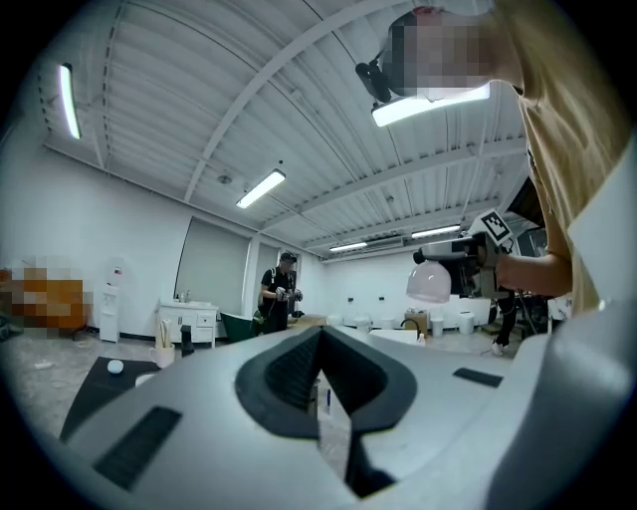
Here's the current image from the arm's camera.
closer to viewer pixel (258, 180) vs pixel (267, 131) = Pixel (267, 131).
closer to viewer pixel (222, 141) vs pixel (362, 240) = Pixel (222, 141).
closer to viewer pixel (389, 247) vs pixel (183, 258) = Pixel (183, 258).
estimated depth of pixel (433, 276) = 0.2 meters.
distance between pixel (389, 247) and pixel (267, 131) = 4.1 meters.
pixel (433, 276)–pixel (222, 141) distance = 2.4 meters.
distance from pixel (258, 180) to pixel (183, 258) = 2.1 meters.
